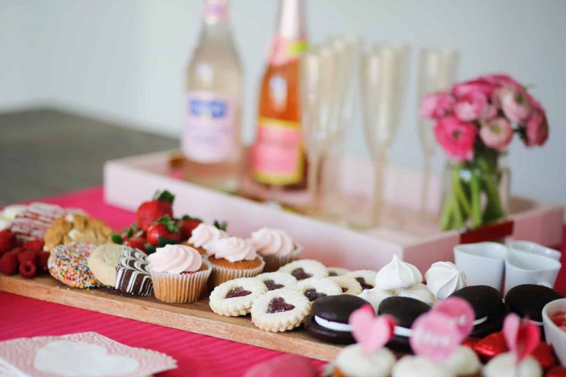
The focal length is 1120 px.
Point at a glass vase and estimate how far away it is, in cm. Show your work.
Position in the image: (475, 191)
Endpoints: (448, 230), (502, 153)
Size in the image = √((502 - 448)² + (230 - 153)²) = 94 px
Real size ≈ 10.0 cm
Distance = focal length × real size / size in the image = 1120 × 10.0 / 94 = 119.1 cm
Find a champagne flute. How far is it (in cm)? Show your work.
Position in the image: (382, 108)
Endpoints: (374, 226), (387, 43)
Size in the image = √((387 - 374)² + (226 - 43)²) = 183 px
Real size ≈ 20.0 cm
Distance = focal length × real size / size in the image = 1120 × 20.0 / 183 = 122.4 cm
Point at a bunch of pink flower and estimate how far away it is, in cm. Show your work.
Position in the image: (485, 115)
Endpoints: (421, 117), (544, 114)
Size in the image = √((544 - 421)² + (117 - 114)²) = 123 px
Real size ≈ 12.6 cm
Distance = focal length × real size / size in the image = 1120 × 12.6 / 123 = 114.7 cm
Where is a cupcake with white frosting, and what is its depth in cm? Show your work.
Position in the image: (361, 371)
Endpoints: (326, 375), (392, 367)
Size in the image = √((392 - 326)² + (375 - 367)²) = 66 px
Real size ≈ 4.9 cm
Distance = focal length × real size / size in the image = 1120 × 4.9 / 66 = 83.2 cm
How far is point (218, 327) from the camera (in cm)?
95.0
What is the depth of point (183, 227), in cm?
105.2
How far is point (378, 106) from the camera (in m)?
1.220
